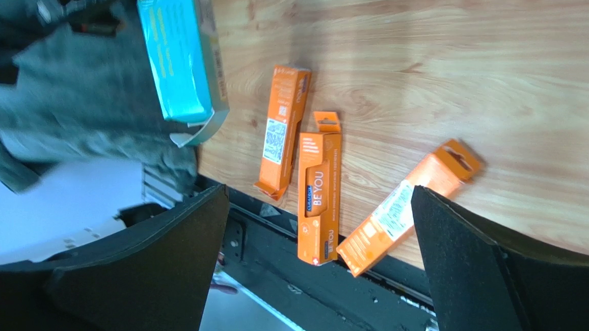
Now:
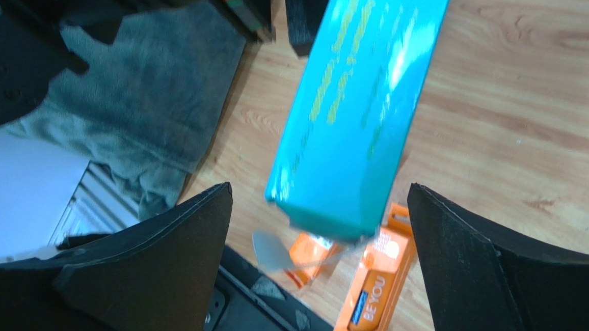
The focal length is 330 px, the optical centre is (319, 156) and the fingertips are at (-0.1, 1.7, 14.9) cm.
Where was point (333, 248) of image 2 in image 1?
[285, 162]
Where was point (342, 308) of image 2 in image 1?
[298, 203]
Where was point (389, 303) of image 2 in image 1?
[331, 188]
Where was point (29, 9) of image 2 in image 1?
out of view
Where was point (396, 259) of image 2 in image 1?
[319, 152]
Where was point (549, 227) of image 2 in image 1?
[423, 84]
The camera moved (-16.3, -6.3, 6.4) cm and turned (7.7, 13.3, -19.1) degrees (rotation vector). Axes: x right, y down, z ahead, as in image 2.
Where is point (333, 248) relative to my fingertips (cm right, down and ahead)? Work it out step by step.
Same point in image 1: (285, 162)
Lens distortion: small
Corrected for the turn = (285, 162) rotated by (-7.7, -13.3, 19.1) degrees = (197, 182)
Disparity in x = 197 - 333 = -136 px
Pixels from centre = 197 - 319 = -122 px
Depth = (focal length × move right - pixels from centre × move ahead) / disparity = (330 × (-16.3) - (-122) × 6.4) / (-136) = (-5379 - (-780.8)) / (-136) = -4598.2 / (-136) = 33.8 cm
Right of the camera = (x - centre x) × depth / focal length = (333 - 319) × 33.8 / 330 = 1.4 cm
Down from the camera = (y - centre y) × depth / focal length = (248 - 156) × 33.8 / 330 = 9.4 cm
From the fingertips = (right, down, depth) - fingertips = (1.4, 9.4, 33.8) - (-0.1, 1.7, 14.9) = (1.5, 7.7, 18.9) cm
Would the fingertips close on that exact spot? no
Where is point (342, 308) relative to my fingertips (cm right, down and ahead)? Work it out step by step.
Same point in image 1: (298, 203)
Lens distortion: small
Corrected for the turn = (298, 203) rotated by (-7.7, -13.3, 19.1) degrees = (195, 229)
Disparity in x = 195 - 342 = -147 px
Pixels from centre = 195 - 319 = -124 px
Depth = (focal length × move right - pixels from centre × move ahead) / disparity = (330 × (-16.3) - (-124) × 6.4) / (-147) = (-5379 - (-793.6)) / (-147) = -4585.4 / (-147) = 31.2 cm
Right of the camera = (x - centre x) × depth / focal length = (342 - 319) × 31.2 / 330 = 2.2 cm
Down from the camera = (y - centre y) × depth / focal length = (308 - 156) × 31.2 / 330 = 14.4 cm
From the fingertips = (right, down, depth) - fingertips = (2.2, 14.4, 31.2) - (-0.1, 1.7, 14.9) = (2.3, 12.7, 16.3) cm
Would the fingertips close on that exact spot? no
